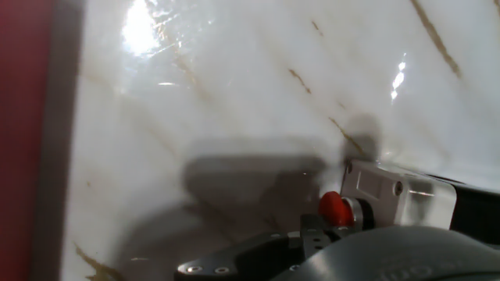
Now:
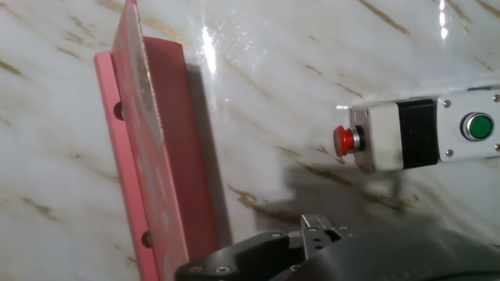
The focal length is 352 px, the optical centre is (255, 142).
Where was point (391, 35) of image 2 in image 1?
[436, 69]
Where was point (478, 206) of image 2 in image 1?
out of view
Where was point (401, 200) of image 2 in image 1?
out of view
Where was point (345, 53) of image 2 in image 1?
[359, 72]
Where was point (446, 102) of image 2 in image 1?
out of view
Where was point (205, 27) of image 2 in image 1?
out of view
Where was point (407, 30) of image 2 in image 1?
[459, 70]
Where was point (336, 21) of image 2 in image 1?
[361, 12]
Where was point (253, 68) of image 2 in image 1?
[195, 40]
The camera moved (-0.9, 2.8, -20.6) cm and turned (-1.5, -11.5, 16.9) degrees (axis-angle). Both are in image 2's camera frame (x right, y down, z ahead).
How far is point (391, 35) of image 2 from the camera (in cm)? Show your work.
Same point in image 1: (436, 69)
Lens distortion: small
Corrected for the turn = (436, 69) rotated by (1.5, 11.5, -16.9) degrees = (501, -19)
Parallax in x = 501 − 391 = 110 px
Pixels from centre = 501 − 255 = 246 px
Depth = (focal length × move right − pixels from centre × move ahead) / parallax = (352 × (-0.9) − 246 × (-20.6)) / 110 = (-316.8 − (-5067.6)) / 110 = 4750.8 / 110 = 43.2 cm
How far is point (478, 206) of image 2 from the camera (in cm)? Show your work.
Same point in image 1: out of view, so can't triangulate
Estimated depth ≈ 45.8 cm
